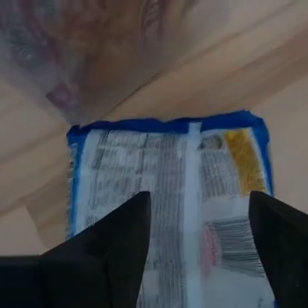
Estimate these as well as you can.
L/R of the blue packet seen at [172, 192] w.r.t. gripper: left
the blue packet seen at [172, 192] approach depth from the jaw tips (cm): 2.7
